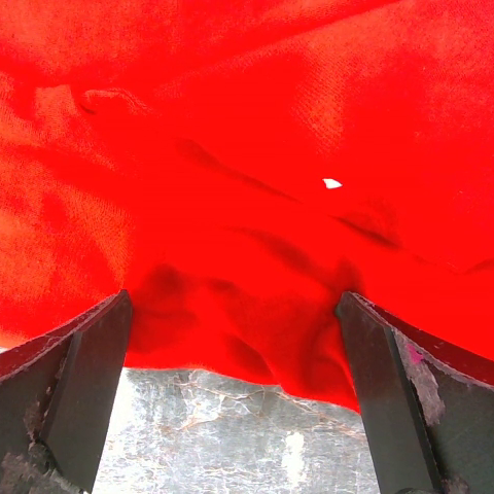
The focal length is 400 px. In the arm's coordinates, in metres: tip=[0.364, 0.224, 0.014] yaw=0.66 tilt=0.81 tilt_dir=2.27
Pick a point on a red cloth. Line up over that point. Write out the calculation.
Red cloth: pixel (144, 146)
Where the gripper would land: (234, 304)
Gap right in the picture ≈ -0.031 m
Gap up in the picture ≈ 0.057 m
Picture right, in the arm's axes = (cos(yaw), sin(yaw)) = (cos(0.66), sin(0.66)) = (0.790, 0.613)
Picture up, in the arm's axes = (-sin(yaw), cos(yaw)) = (-0.613, 0.790)
Move = gap right × picture right + gap up × picture up = -0.031 × (0.790, 0.613) + 0.057 × (-0.613, 0.790) = (-0.059, 0.026) m
New position = tip + move = (0.364, 0.224) + (-0.059, 0.026) = (0.305, 0.250) m
Length of the move = √((-0.059)² + 0.026²) = 0.064 m
Lined up before moving (within 0.02 m)? 0.064 ≥ 0.02, so no
